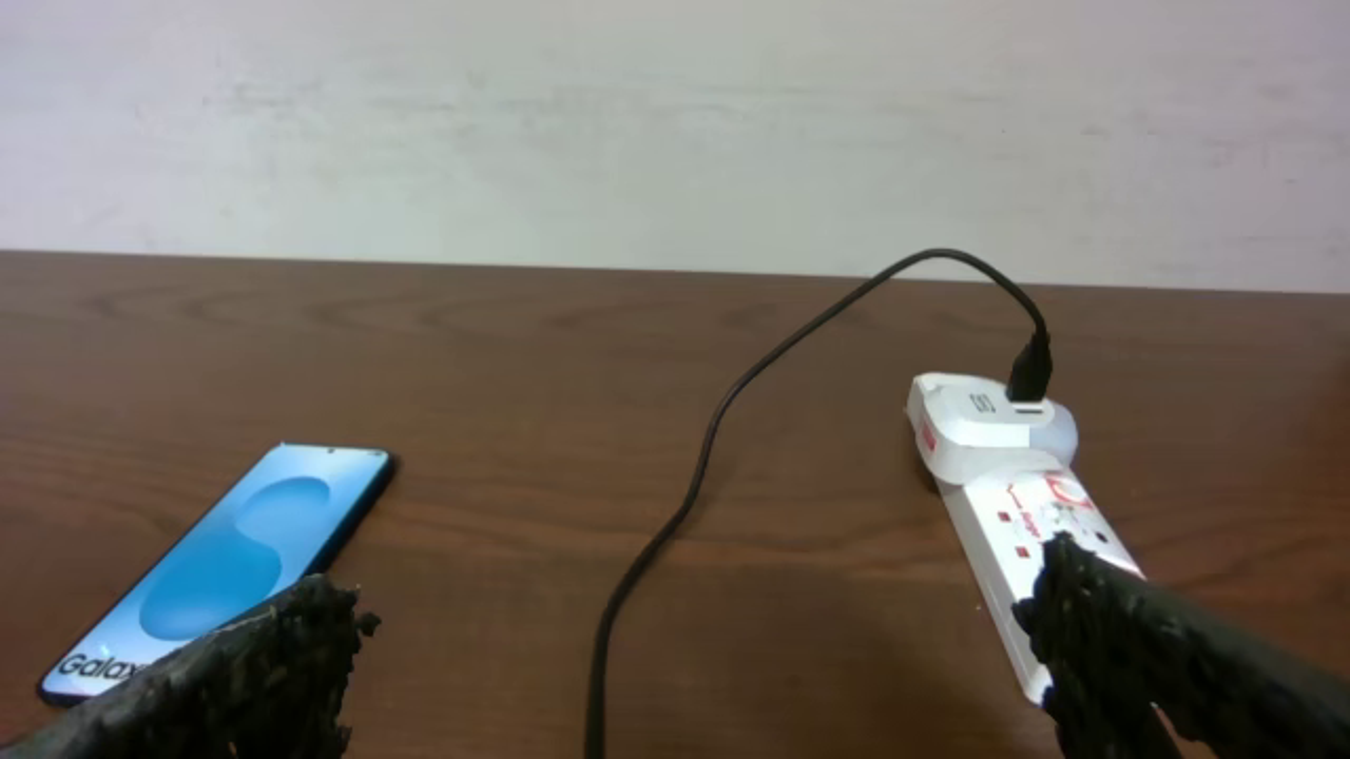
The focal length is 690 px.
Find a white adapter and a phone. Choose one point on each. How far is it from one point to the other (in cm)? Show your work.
White adapter: pixel (996, 443), depth: about 31.6 cm
Phone: pixel (268, 536), depth: about 32.2 cm
Offset across the image: about 34.5 cm
Depth offset = 32.2 - 31.6 = 0.6 cm
Distance = sqrt(offset across the image^2 + depth offset^2) = sqrt(34.5^2 + 0.6^2) = 34.5 cm
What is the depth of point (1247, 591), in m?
0.306
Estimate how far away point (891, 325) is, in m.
0.528
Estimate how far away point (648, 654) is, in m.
0.279
